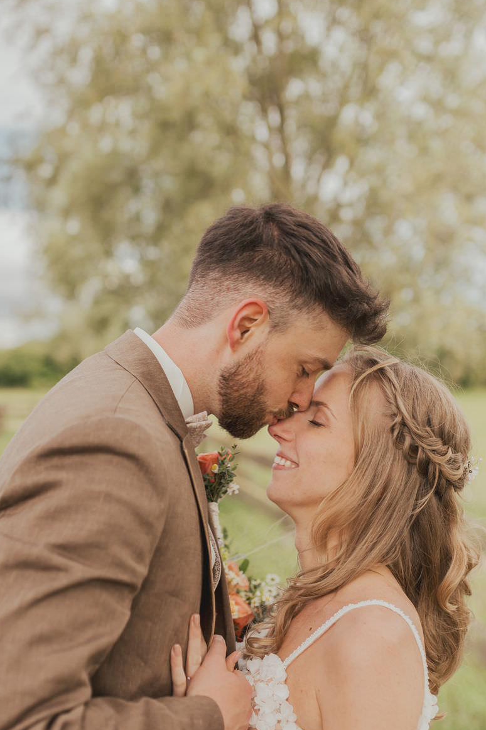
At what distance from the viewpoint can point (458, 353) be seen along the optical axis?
39.6 feet

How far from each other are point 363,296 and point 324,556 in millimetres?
900

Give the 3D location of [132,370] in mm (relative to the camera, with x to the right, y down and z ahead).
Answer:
(-290, 14, 1924)

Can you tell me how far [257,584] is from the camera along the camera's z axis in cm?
291

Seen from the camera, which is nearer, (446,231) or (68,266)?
(446,231)

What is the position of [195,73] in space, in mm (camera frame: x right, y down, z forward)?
(-689, -4178, 10898)

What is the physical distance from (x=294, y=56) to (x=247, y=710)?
40.7 feet

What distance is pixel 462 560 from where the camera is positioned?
2551mm

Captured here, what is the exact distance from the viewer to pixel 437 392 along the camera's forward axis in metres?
2.56

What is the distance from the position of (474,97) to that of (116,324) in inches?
318

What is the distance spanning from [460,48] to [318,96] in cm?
243

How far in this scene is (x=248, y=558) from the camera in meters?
3.34

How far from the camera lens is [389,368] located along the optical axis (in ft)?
8.42

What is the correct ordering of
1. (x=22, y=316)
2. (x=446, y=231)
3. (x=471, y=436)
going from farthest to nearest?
1. (x=22, y=316)
2. (x=446, y=231)
3. (x=471, y=436)

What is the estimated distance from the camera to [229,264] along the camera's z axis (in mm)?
2295

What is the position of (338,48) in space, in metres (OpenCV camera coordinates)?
(1.57, -5.23, 12.66)

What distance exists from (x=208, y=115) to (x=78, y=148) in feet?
8.42

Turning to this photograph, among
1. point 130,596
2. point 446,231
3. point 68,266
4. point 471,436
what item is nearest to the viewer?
point 130,596

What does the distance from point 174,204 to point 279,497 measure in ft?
36.1

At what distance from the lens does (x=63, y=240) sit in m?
14.4

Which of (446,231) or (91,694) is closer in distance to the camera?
(91,694)

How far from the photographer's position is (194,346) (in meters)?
2.20

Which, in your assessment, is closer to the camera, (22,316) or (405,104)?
(405,104)
